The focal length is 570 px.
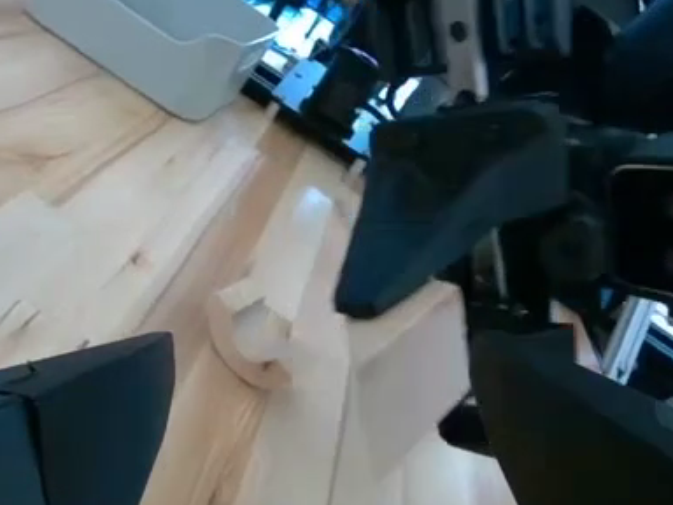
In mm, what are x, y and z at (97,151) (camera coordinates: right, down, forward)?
(-162, -68, 370)

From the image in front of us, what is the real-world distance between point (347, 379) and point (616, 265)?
193 millimetres

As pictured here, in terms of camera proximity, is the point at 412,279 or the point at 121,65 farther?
the point at 121,65

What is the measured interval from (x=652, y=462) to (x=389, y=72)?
158 mm

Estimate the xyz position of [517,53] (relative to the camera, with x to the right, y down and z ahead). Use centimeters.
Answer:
(5.4, -6.0, 18.0)

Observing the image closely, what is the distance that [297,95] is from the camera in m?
0.61

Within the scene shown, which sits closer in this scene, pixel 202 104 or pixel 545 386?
pixel 545 386

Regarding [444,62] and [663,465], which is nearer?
[663,465]

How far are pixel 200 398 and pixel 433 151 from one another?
17.0 centimetres

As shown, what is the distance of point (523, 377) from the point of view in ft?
0.30

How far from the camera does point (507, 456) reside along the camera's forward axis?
0.316 feet

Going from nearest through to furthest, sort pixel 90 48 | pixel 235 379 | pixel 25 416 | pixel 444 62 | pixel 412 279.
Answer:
pixel 25 416
pixel 412 279
pixel 444 62
pixel 235 379
pixel 90 48

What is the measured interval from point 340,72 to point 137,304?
0.37m

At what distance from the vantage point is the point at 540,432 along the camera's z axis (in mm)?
86

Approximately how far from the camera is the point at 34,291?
0.26 m

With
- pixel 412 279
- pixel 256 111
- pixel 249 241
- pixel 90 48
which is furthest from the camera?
pixel 256 111

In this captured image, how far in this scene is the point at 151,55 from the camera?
44.0cm

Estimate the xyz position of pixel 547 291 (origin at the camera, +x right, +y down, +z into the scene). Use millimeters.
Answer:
(72, 14, 204)

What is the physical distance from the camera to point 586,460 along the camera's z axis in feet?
0.25

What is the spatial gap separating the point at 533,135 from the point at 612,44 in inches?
3.83

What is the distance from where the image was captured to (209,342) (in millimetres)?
306

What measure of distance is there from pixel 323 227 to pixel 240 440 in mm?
239

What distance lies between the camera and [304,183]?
1.701ft
